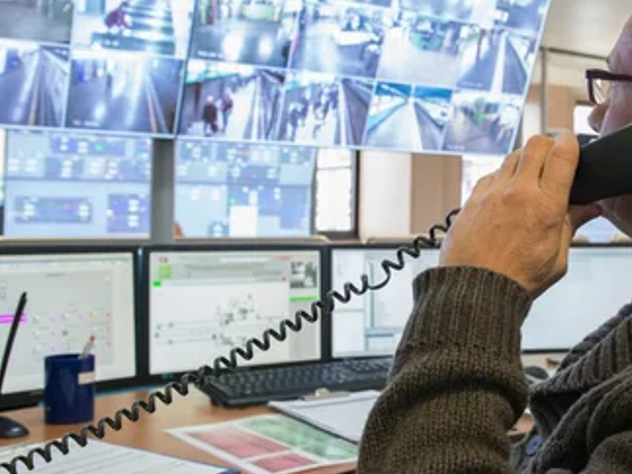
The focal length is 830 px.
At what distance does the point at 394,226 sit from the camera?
20.6 feet

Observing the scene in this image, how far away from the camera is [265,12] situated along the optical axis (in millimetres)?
2631

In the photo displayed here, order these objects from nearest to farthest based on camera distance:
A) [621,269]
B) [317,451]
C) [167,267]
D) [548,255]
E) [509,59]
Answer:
[548,255] < [317,451] < [167,267] < [621,269] < [509,59]

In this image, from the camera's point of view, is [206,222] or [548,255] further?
[206,222]

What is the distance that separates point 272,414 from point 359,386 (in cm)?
25

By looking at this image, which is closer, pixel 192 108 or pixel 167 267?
pixel 167 267

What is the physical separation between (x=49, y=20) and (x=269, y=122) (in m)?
0.72

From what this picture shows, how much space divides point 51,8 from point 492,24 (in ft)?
5.08

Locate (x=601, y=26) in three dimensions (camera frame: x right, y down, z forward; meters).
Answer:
(2.36, -1.74, 6.73)

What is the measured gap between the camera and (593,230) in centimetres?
272

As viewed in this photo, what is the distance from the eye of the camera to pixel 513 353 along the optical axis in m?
0.76

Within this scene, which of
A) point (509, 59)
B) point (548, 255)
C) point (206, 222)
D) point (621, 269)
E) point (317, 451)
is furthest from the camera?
point (206, 222)

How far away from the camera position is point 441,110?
3042mm

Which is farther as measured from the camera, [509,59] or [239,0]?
[509,59]

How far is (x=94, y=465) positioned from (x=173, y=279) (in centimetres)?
61

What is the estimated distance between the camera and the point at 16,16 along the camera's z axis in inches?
90.3

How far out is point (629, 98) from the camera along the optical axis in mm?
921

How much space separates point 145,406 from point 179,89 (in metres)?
1.40

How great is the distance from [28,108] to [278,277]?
2.91 feet

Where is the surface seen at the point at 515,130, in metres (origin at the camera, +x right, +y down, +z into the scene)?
(0.78, -0.42, 3.21)

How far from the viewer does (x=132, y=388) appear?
1.89 metres

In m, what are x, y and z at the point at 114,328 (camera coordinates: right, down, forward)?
(-0.44, 0.20, 1.84)

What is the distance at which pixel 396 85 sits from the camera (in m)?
2.92
